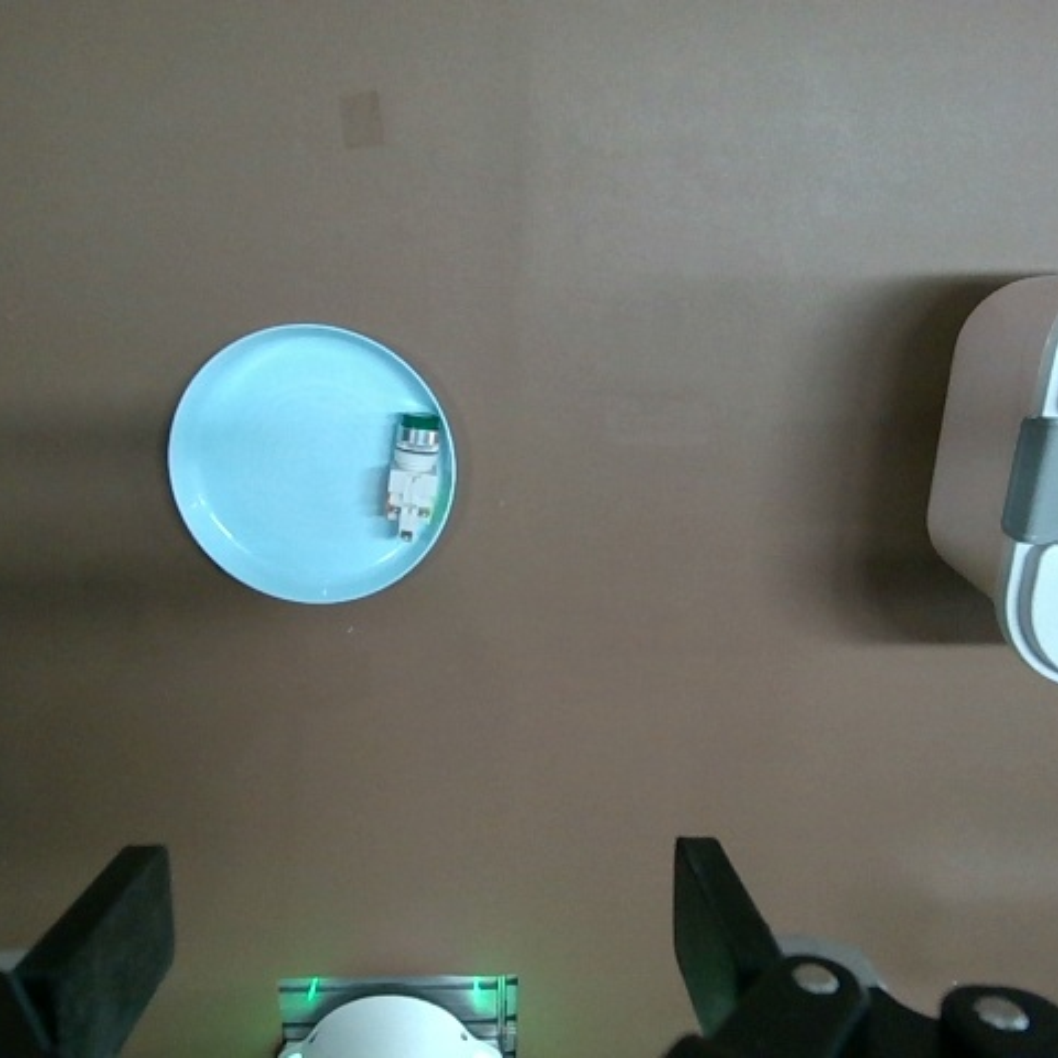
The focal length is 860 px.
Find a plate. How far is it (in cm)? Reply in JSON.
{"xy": [272, 474], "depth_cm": 56.7}
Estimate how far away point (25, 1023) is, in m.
0.098
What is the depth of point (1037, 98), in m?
0.514
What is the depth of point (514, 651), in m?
0.615
